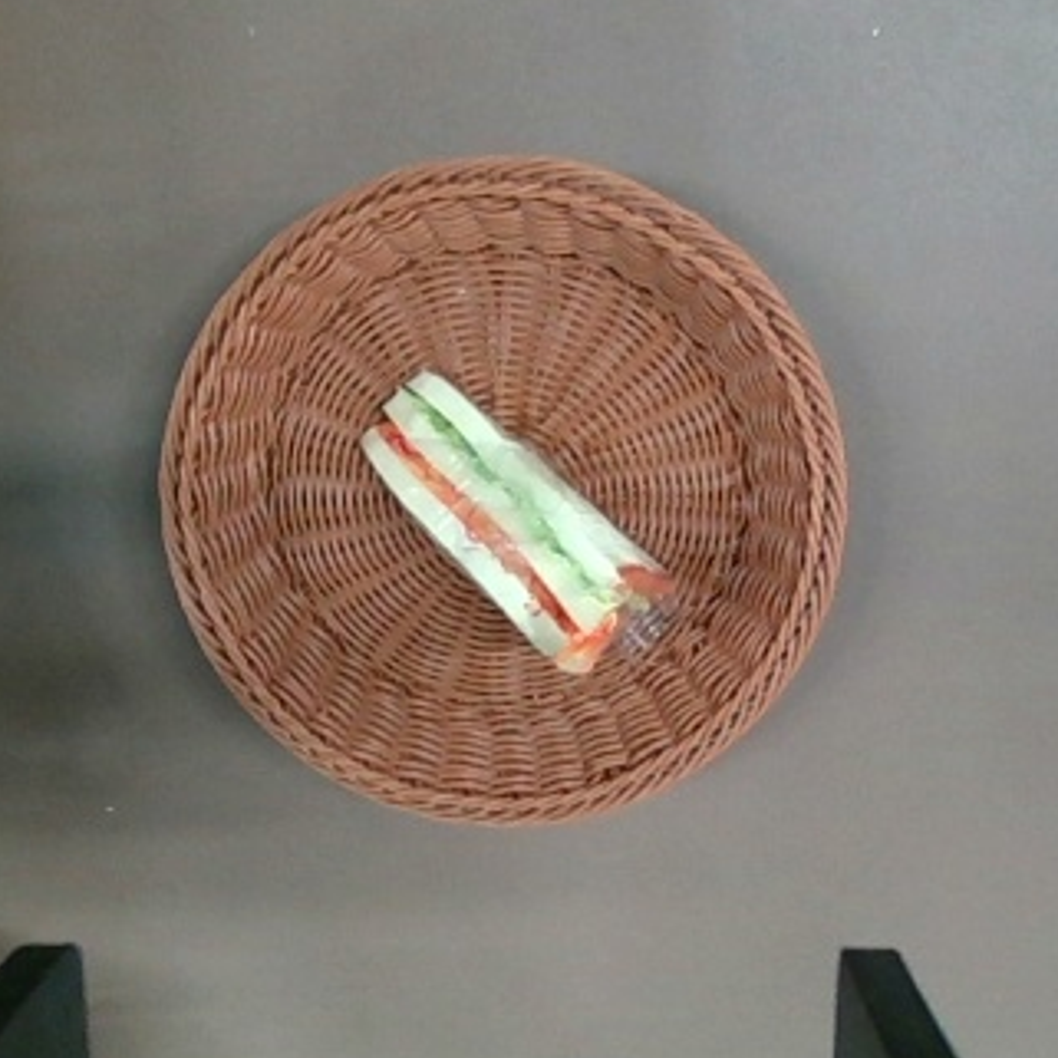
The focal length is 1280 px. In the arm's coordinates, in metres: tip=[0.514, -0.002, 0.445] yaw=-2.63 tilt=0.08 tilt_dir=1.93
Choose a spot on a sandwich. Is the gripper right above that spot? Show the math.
Sandwich: pixel (505, 525)
Spot straight below the gripper: (541, 466)
Error right in the image ≈ -0.014 m
Error up in the image ≈ -0.021 m
Image right, in the arm's axes = (cos(yaw), sin(yaw)) = (cos(-2.63), sin(-2.63)) = (-0.872, -0.490)
Image up, in the arm's axes = (-sin(yaw), cos(yaw)) = (0.490, -0.872)
Move = error right × image right + error up × image up = -0.014 × (-0.872, -0.490) + (-0.021) × (0.490, -0.872) = (0.002, 0.025) m
New position = tip + move = (0.514, -0.002) + (0.002, 0.025) = (0.516, 0.023) m
Length of the move = √(0.002² + 0.025²) = 0.025 m
Lined up (within 0.02 m)? 0.025 ≥ 0.02, so no
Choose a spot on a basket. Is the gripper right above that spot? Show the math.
Basket: pixel (324, 690)
Spot straight below the gripper: (541, 466)
Error right in the image ≈ -0.103 m
Error up in the image ≈ -0.112 m
Image right, in the arm's axes = (cos(yaw), sin(yaw)) = (cos(-2.63), sin(-2.63)) = (-0.872, -0.490)
Image up, in the arm's axes = (-sin(yaw), cos(yaw)) = (0.490, -0.872)
Move = error right × image right + error up × image up = -0.103 × (-0.872, -0.490) + (-0.112) × (0.490, -0.872) = (0.035, 0.148) m
New position = tip + move = (0.514, -0.002) + (0.035, 0.148) = (0.549, 0.146) m
Length of the move = √(0.035² + 0.148²) = 0.152 m
Lined up (within 0.02 m)? 0.152 ≥ 0.02, so no
